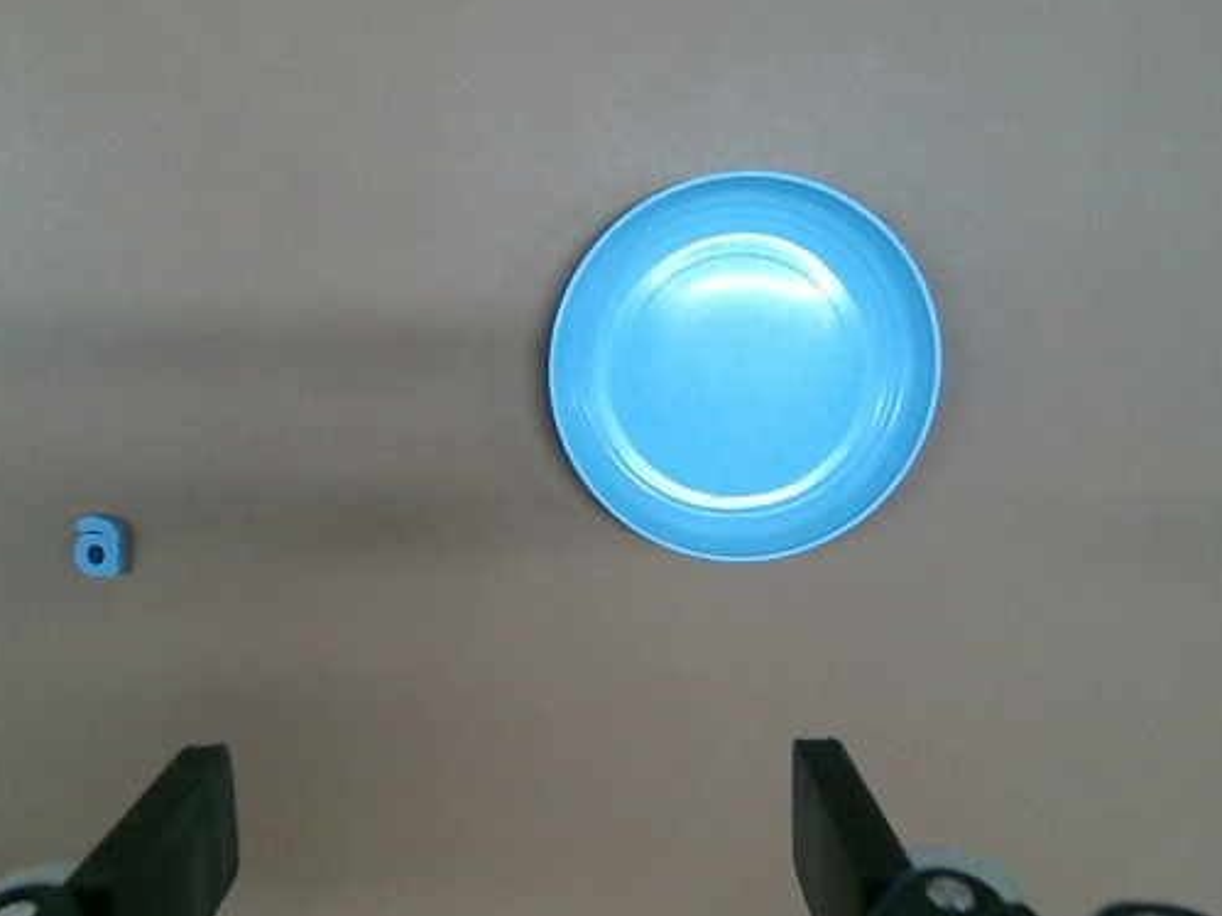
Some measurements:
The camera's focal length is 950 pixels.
Q1. Suppose a camera move to centre the blue letter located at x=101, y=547 is too small. Which side of centre will the blue letter still be on, right or left?
A1. Left

Q2. Which half of the photo would a careless crop have to discard to lose the blue letter, left or right?
A2. Left

